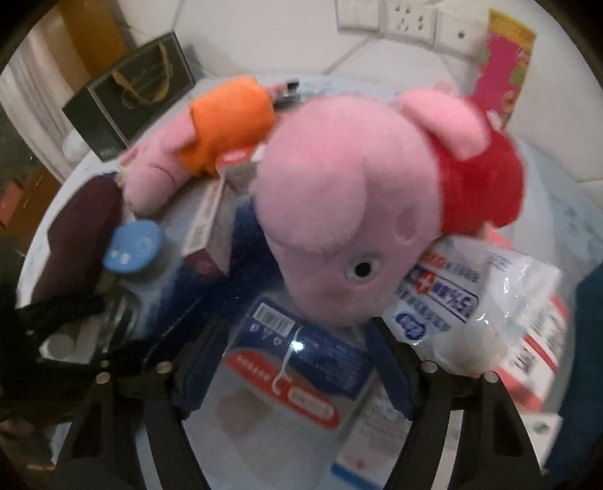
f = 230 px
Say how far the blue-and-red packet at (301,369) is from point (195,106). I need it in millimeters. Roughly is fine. 230 mm
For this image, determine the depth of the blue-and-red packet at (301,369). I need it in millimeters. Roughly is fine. 113 mm
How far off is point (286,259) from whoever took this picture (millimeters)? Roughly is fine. 92 mm
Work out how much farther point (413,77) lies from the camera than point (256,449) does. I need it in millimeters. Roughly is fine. 157 mm
